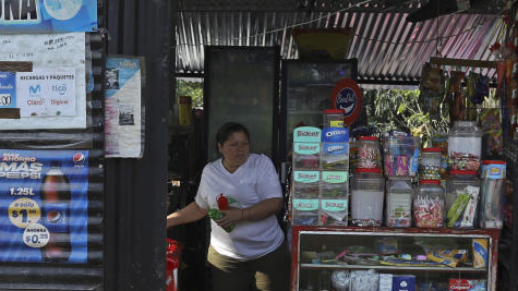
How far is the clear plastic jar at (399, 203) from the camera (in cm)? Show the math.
Edge pixels: (399, 178), (398, 228)
Real size ~ 31.6 cm
Size in the image = sqrt((399 - 398)**2 + (228 - 178)**2) = 50 px
Focal length ~ 730 px
Distance = focal length * real size / size in the image = 730 * 31.6 / 50 = 461.4 cm
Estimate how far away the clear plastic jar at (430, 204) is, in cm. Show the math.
Edge pixels: (428, 179), (428, 228)
Real size ~ 31.0 cm
Size in the image = 228 - 179 = 49 px
Distance = focal length * real size / size in the image = 730 * 31.0 / 49 = 461.8 cm
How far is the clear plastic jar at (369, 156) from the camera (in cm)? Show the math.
Edge pixels: (368, 136), (368, 172)
Real size ~ 23.3 cm
Size in the image = 172 - 136 = 36 px
Distance = focal length * real size / size in the image = 730 * 23.3 / 36 = 472.5 cm
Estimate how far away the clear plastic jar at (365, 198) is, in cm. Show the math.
Edge pixels: (367, 170), (366, 226)
Real size ~ 36.3 cm
Size in the image = sqrt((367 - 366)**2 + (226 - 170)**2) = 56 px
Distance = focal length * real size / size in the image = 730 * 36.3 / 56 = 473.2 cm
